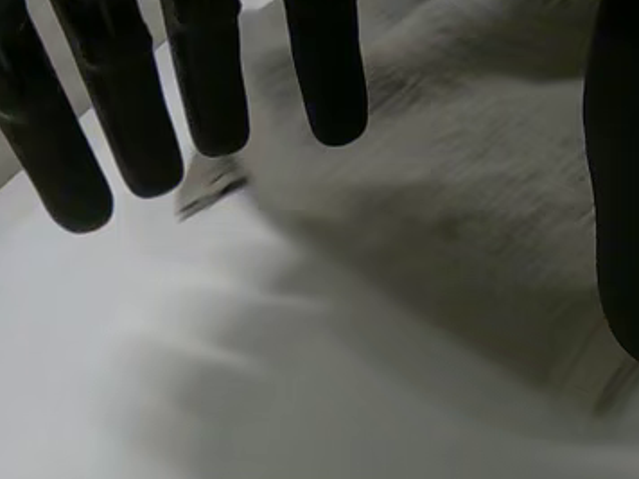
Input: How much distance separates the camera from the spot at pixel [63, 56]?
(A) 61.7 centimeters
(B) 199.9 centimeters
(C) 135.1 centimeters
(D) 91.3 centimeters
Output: A
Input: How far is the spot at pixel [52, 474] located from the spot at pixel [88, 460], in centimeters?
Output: 1.3 centimeters.
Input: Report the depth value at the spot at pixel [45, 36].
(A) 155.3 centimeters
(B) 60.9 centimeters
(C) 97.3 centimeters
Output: B
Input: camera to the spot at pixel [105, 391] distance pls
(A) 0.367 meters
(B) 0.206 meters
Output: B
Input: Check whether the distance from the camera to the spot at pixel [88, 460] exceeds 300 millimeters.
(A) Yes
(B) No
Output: B
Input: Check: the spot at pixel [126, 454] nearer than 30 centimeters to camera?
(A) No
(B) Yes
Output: B
